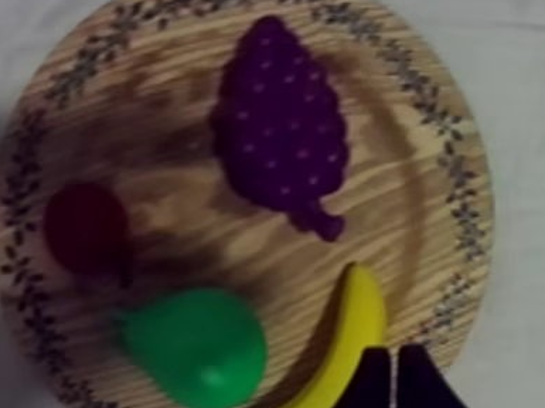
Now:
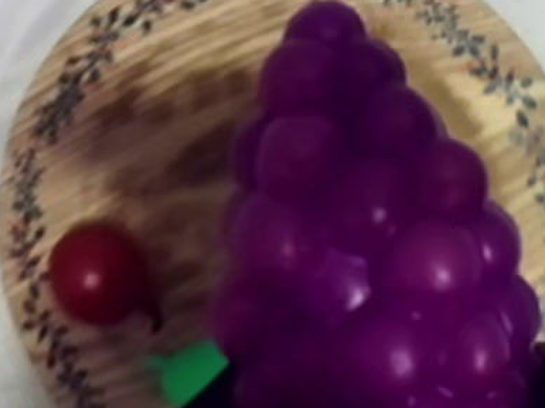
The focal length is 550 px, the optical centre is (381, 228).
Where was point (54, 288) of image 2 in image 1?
[43, 233]
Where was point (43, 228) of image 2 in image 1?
[37, 182]
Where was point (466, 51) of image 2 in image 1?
[412, 88]
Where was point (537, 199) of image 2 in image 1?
[453, 213]
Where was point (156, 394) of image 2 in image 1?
[116, 344]
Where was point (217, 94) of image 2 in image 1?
[208, 92]
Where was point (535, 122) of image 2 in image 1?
[459, 151]
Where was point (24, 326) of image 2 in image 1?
[2, 269]
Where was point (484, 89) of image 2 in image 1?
[422, 120]
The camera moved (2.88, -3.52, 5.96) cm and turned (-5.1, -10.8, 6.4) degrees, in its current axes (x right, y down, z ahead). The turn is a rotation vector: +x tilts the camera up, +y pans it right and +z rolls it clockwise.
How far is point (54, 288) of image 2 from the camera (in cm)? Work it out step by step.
Match in image 1: (43, 233)
Lens distortion: too large to triangulate
Depth ~ 23.5 cm
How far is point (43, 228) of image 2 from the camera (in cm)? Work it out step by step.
Match in image 1: (37, 182)
Lens distortion: too large to triangulate
Depth ~ 25.6 cm
